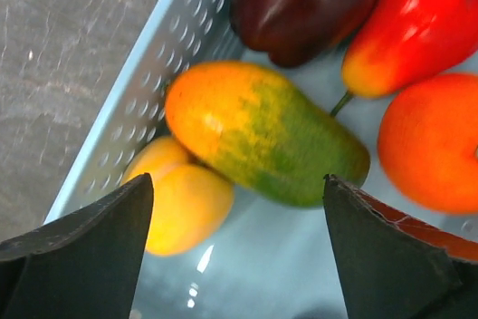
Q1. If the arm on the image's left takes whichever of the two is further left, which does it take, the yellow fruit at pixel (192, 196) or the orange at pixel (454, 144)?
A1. the yellow fruit

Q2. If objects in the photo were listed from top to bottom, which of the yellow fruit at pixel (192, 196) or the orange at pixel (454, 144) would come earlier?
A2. the orange

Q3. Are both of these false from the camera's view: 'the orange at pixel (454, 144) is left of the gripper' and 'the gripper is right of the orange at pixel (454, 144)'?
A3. yes

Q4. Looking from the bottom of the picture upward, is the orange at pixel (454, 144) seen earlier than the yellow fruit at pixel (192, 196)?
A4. no

